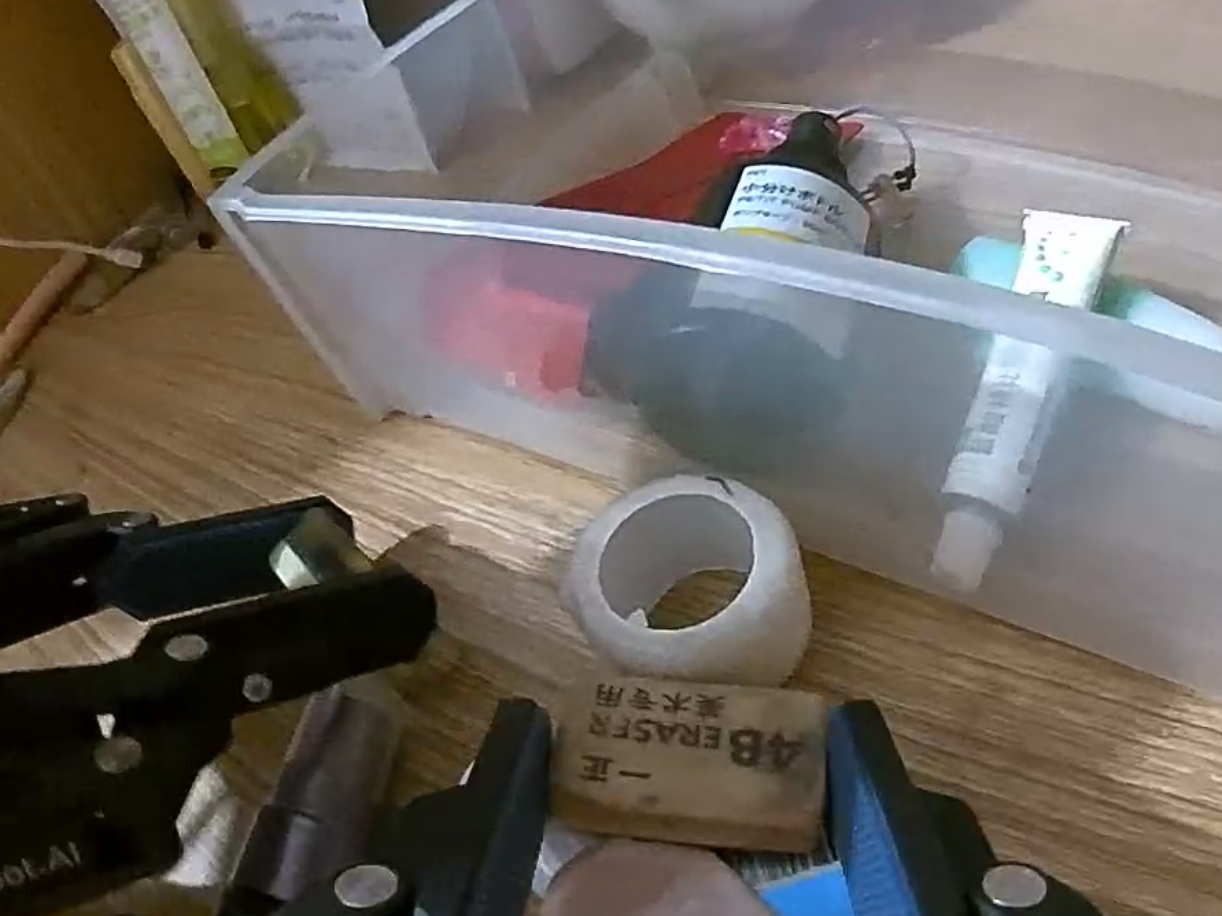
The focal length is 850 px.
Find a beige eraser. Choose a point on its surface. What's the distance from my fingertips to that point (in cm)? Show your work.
Where the fingertips would meet: at (686, 754), depth: about 12.9 cm
Beige eraser: at (685, 761), depth: about 11.7 cm
Ahead = object depth - fingertip depth = 11.7 - 12.9 = -1.2 cm
Right of the fingertips: about 0.0 cm
Down from the fingertips: about -0.2 cm
Straight-line distance = sqrt(ahead^2 + right^2 + down^2) = sqrt((-1.2)^2 + 0.0^2 + (-0.2)^2) = 1.2 cm
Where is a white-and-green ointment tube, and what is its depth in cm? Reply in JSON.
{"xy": [1066, 261], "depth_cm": 14.8}
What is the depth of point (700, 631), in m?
0.128
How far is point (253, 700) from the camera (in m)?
0.121
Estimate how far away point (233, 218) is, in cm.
15.7
